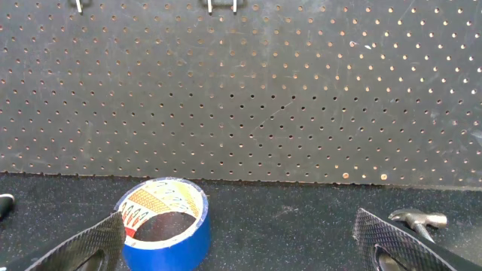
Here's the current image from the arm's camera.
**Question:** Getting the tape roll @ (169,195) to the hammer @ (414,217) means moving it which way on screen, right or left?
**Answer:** right

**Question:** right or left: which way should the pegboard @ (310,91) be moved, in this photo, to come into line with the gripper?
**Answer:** left

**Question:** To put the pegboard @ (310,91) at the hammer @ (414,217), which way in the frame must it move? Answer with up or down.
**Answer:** down

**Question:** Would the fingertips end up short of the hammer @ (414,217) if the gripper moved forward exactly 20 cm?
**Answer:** nope

